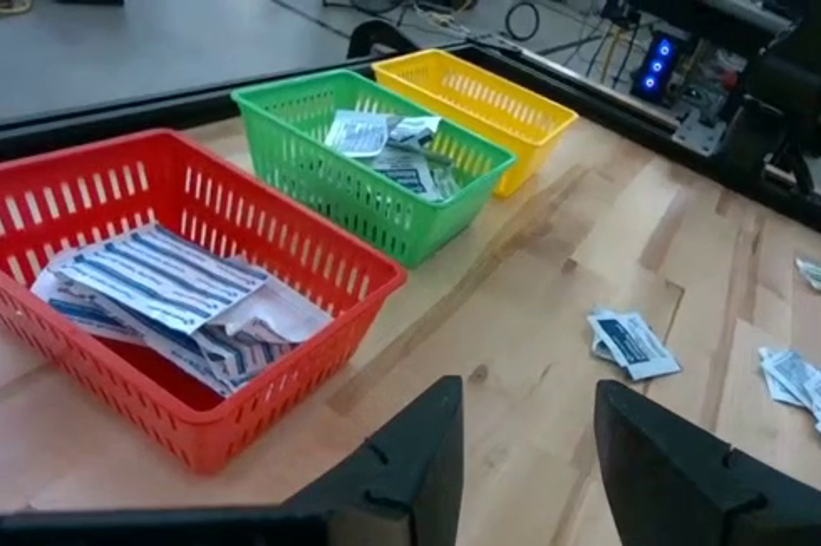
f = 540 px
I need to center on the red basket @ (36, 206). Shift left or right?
Left.

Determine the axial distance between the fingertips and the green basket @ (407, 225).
Roughly 0.213m.

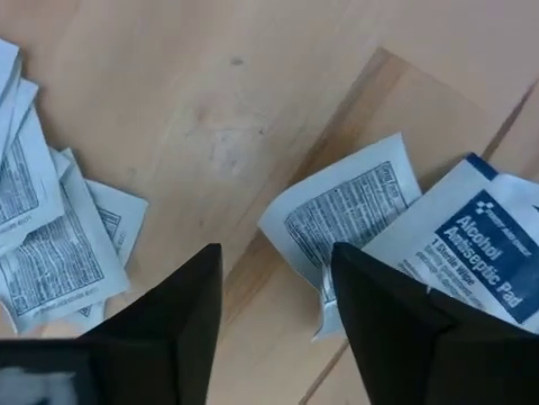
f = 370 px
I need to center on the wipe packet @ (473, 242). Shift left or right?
Right.

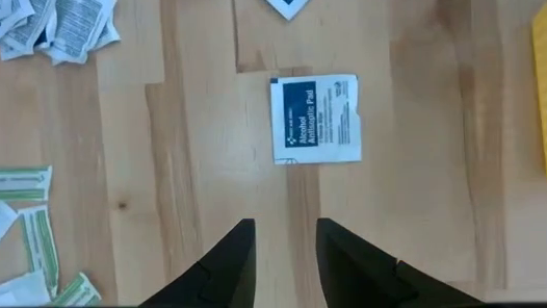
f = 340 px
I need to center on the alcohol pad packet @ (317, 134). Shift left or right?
Right.

